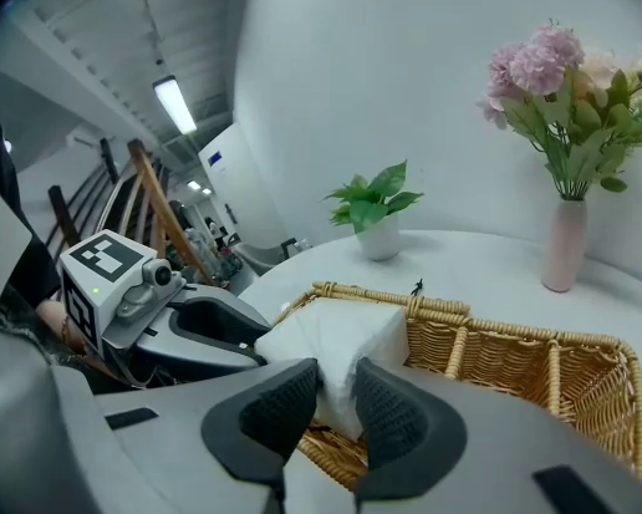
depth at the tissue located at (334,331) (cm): 12.1
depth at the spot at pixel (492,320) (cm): 17.8
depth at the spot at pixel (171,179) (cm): 337.1
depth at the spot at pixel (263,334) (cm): 16.2
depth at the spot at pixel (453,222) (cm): 40.3
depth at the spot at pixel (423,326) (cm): 13.9
